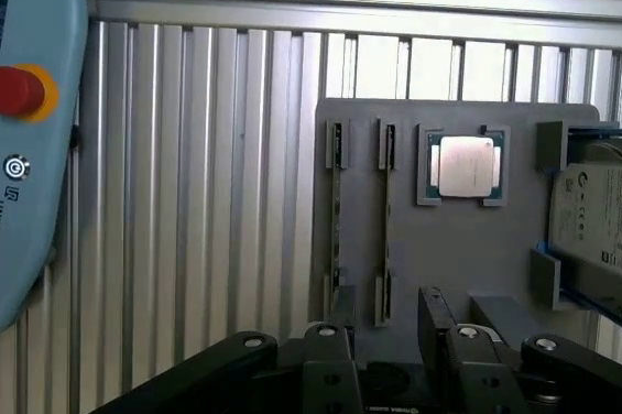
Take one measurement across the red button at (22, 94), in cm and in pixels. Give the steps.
Actual span ~ 2.7 cm
Edges: (22, 69), (22, 115)
Span in pixels = 115 - 69 = 46 px
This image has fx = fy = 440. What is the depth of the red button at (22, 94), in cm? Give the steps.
Depth = focal length * actual span / span in pixels = 440 * 2.7 / 46 = 25.8 cm
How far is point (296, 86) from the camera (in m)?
0.324
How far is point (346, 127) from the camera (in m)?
0.295
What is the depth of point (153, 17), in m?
0.317
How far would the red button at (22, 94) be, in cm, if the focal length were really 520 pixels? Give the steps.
Depth = focal length * actual span / span in pixels = 520 * 2.7 / 46 = 30.5 cm
